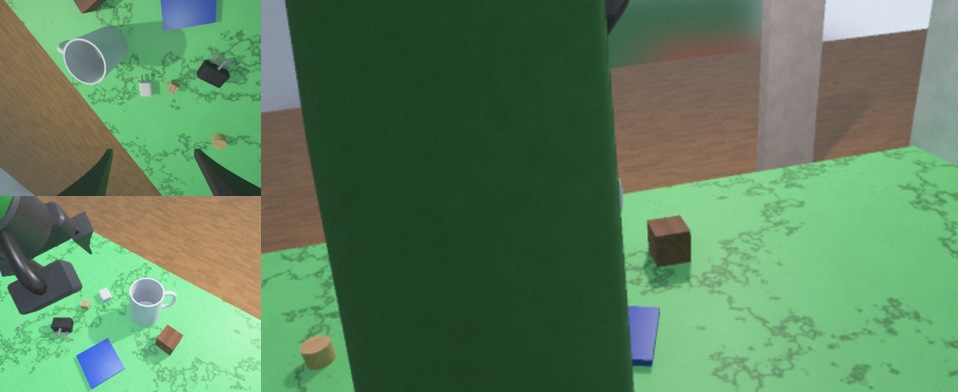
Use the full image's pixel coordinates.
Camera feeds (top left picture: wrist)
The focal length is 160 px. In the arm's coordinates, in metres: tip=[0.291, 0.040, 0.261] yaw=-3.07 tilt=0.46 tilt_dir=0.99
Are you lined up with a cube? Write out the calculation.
Cube: at (172, 87)
Going straight down, the gripper lands at: (174, 65)
Error right in the picture ≈ 0.003 m
Error up in the picture ≈ -0.038 m
Picture right, in the arm's axes = (cos(yaw), sin(yaw)) = (cos(-3.07), sin(-3.07)) = (-0.997, -0.072)
Picture up, in the arm's axes = (-sin(yaw), cos(yaw)) = (0.072, -0.997)
Move = error right × picture right + error up × picture up = 0.003 × (-0.997, -0.072) + (-0.038) × (0.072, -0.997) = (-0.006, 0.038) m
New position = tip + move = (0.291, 0.040) + (-0.006, 0.038) = (0.285, 0.078) m
Length of the move = √((-0.006)² + 0.038²) = 0.038 m
Lined up (within 0.02 m)? 0.038 ≥ 0.02, so no
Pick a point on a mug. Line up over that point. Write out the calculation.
Mug: at (89, 58)
Going straight down, the gripper lands at: (174, 65)
Error right in the picture ≈ -0.167 m
Error up in the picture ≈ 0.013 m
Picture right, in the arm's axes = (cos(yaw), sin(yaw)) = (cos(-3.07), sin(-3.07)) = (-0.997, -0.072)
Picture up, in the arm's axes = (-sin(yaw), cos(yaw)) = (0.072, -0.997)
Move = error right × picture right + error up × picture up = -0.167 × (-0.997, -0.072) + 0.013 × (0.072, -0.997) = (0.167, -0.001) m
New position = tip + move = (0.291, 0.040) + (0.167, -0.001) = (0.458, 0.039) m
Length of the move = √(0.167² + (-0.001)²) = 0.167 m
Lined up already (within 0.02 m)? 0.167 ≥ 0.02, so no
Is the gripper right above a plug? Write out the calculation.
Plug: at (214, 72)
Going straight down, the gripper lands at: (174, 65)
Error right in the picture ≈ 0.067 m
Error up in the picture ≈ 0.007 m, after correcting for the viewing angle (in raw pixels, the point is below the landing spot)
Picture right, in the arm's axes = (cos(yaw), sin(yaw)) = (cos(-3.07), sin(-3.07)) = (-0.997, -0.072)
Picture up, in the arm's axes = (-sin(yaw), cos(yaw)) = (0.072, -0.997)
Move = error right × picture right + error up × picture up = 0.067 × (-0.997, -0.072) + 0.007 × (0.072, -0.997) = (-0.066, -0.012) m
New position = tip + move = (0.291, 0.040) + (-0.066, -0.012) = (0.225, 0.028) m
Length of the move = √((-0.066)² + (-0.012)²) = 0.067 m
Lined up (within 0.02 m)? 0.067 ≥ 0.02, so no
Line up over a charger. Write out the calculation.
Charger: at (146, 87)
Going straight down, the gripper lands at: (174, 65)
Error right in the picture ≈ -0.053 m
Error up in the picture ≈ -0.048 m
Picture right, in the arm's axes = (cos(yaw), sin(yaw)) = (cos(-3.07), sin(-3.07)) = (-0.997, -0.072)
Picture up, in the arm's axes = (-sin(yaw), cos(yaw)) = (0.072, -0.997)
Move = error right × picture right + error up × picture up = -0.053 × (-0.997, -0.072) + (-0.048) × (0.072, -0.997) = (0.049, 0.052) m
New position = tip + move = (0.291, 0.040) + (0.049, 0.052) = (0.340, 0.092) m
Length of the move = √(0.049² + 0.052²) = 0.071 m
Lined up already (within 0.02 m)? 0.071 ≥ 0.02, so no
